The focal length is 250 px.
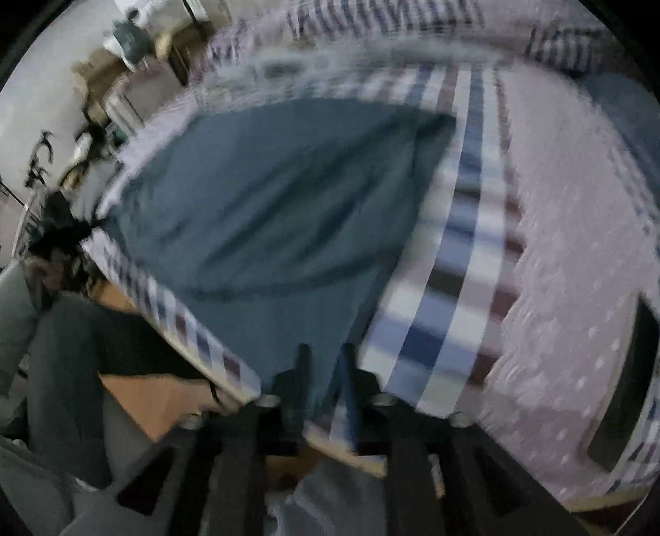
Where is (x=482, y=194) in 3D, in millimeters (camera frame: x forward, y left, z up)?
(204, -154, 90)

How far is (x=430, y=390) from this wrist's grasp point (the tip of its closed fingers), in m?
0.075

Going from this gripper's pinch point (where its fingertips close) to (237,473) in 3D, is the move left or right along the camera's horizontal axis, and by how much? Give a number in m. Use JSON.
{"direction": "left", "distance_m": 0.023}

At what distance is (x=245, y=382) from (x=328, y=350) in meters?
0.099

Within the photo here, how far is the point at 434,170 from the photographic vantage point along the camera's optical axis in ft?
0.769

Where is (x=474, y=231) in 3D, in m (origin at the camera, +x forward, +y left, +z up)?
(0.189, -0.128, 0.047)

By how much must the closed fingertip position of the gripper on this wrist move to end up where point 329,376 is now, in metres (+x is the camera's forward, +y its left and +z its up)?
(0.045, -0.002, -0.028)

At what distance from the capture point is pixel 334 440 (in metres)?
0.164

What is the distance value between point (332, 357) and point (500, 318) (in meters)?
0.128

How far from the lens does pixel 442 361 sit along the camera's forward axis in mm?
152

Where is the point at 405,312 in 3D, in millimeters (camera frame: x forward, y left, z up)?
(177, -57, -19)

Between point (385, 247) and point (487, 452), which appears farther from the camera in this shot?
point (385, 247)

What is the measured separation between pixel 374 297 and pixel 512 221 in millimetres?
150

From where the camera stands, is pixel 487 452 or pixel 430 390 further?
pixel 430 390

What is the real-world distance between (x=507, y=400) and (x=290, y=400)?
14.3 centimetres

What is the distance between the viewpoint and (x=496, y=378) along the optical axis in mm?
133

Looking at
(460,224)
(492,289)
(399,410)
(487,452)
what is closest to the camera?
(487,452)

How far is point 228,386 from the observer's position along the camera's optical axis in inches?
9.47

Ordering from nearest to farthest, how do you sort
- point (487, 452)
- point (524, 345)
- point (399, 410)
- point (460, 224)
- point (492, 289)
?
1. point (487, 452)
2. point (399, 410)
3. point (524, 345)
4. point (492, 289)
5. point (460, 224)

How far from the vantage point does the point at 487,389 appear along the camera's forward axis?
13.2 centimetres

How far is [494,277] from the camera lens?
165mm

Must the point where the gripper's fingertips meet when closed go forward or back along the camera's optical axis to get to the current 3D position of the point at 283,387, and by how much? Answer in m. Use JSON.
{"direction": "back", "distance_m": 0.043}

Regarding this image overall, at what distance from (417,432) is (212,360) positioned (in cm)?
24.7

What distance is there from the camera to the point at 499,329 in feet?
0.481

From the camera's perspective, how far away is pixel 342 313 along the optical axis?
7.57 inches

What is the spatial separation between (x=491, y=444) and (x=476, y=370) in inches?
4.19
